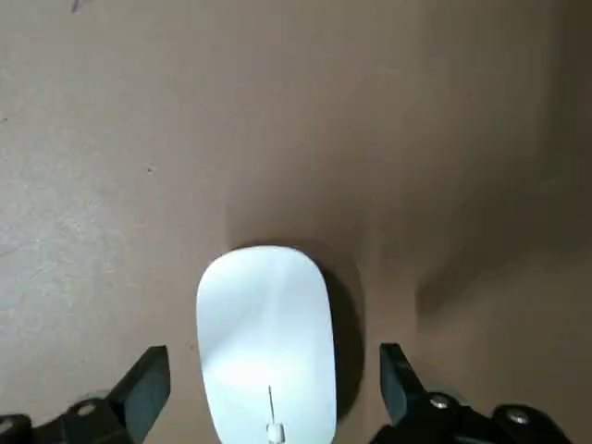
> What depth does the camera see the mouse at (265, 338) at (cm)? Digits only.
15.2
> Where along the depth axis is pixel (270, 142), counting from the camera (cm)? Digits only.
14.7
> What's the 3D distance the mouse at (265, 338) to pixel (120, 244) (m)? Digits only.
0.076
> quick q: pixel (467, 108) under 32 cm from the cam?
Yes.
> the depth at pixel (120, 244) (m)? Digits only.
0.157
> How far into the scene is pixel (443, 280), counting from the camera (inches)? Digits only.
6.5
